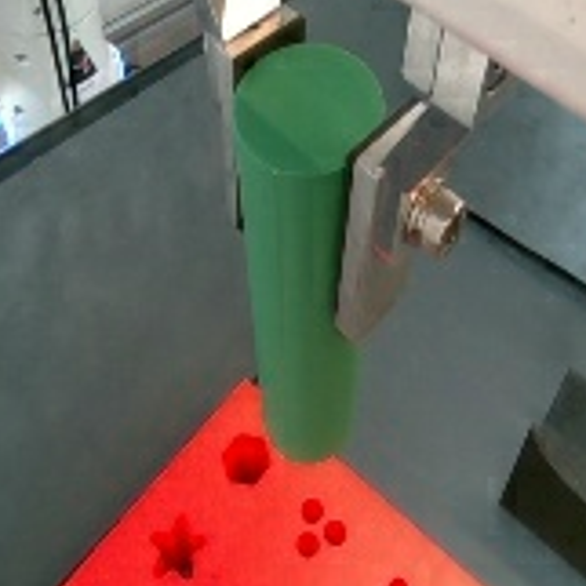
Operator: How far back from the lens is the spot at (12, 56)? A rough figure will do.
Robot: 56 cm
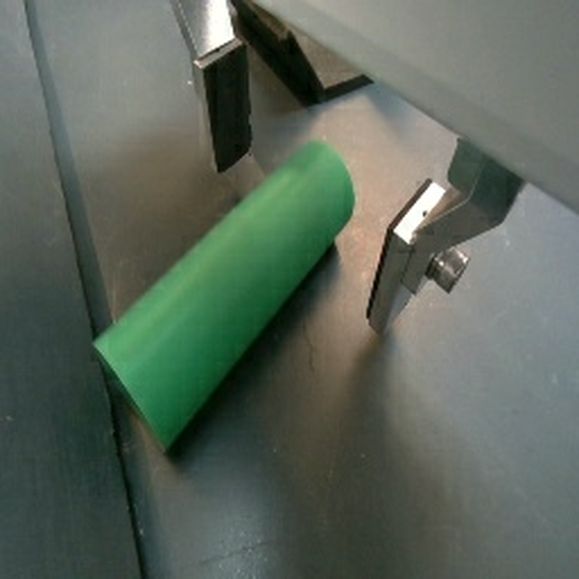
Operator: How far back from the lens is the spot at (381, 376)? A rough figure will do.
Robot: 13 cm
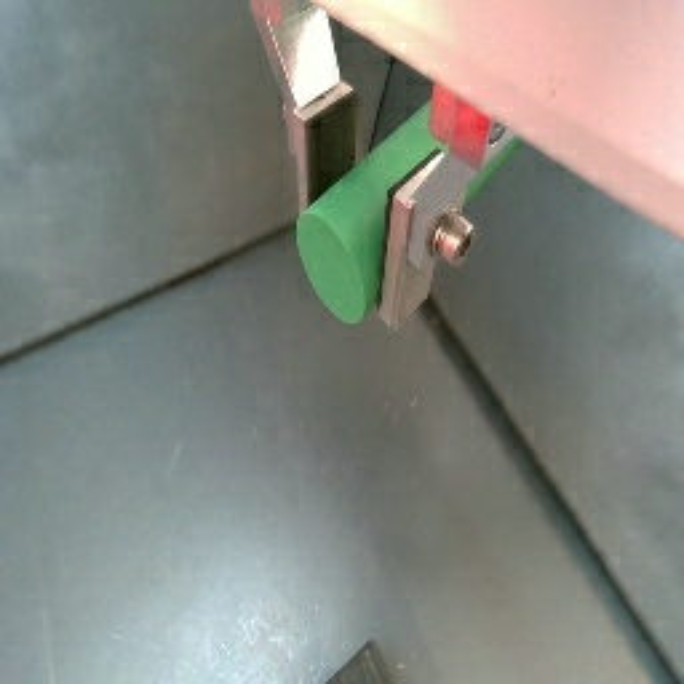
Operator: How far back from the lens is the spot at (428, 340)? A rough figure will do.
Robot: 27 cm
